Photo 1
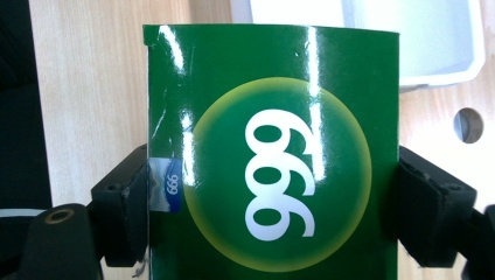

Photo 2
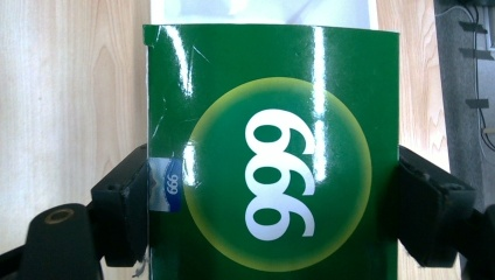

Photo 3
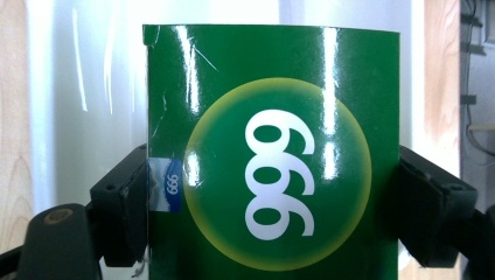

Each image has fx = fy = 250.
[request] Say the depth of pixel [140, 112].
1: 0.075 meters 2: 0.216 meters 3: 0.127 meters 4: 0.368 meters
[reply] 2
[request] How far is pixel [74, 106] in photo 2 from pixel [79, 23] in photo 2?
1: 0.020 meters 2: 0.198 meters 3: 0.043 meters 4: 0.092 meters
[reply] 4
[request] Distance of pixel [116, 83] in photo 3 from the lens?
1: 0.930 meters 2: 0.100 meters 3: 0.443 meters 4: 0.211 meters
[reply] 4
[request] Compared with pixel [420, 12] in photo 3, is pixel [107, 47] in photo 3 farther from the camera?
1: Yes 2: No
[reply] 2
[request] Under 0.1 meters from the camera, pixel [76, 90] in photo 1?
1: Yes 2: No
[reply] 2
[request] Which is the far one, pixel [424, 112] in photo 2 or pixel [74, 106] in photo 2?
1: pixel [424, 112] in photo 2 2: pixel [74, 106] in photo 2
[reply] 1
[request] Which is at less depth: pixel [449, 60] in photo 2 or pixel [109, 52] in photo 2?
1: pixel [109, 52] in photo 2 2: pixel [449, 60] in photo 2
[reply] 1
